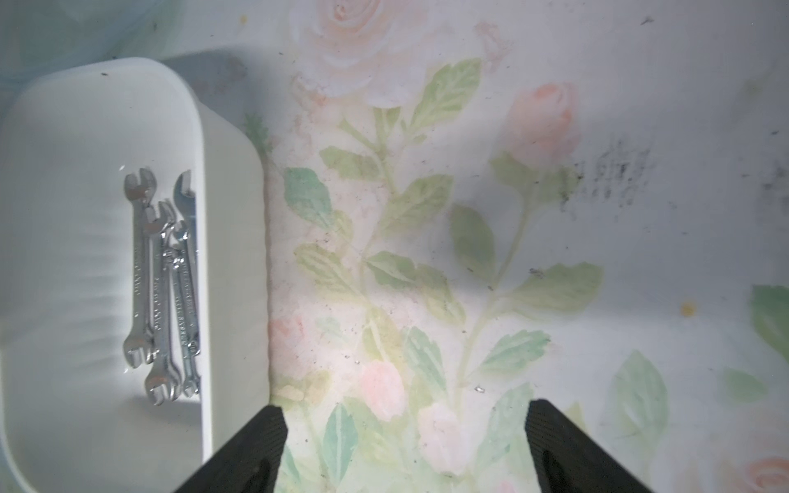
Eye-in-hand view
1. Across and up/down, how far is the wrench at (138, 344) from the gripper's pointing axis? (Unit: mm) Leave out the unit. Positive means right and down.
(-213, 76)
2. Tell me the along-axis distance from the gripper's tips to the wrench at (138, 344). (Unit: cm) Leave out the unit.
10.7
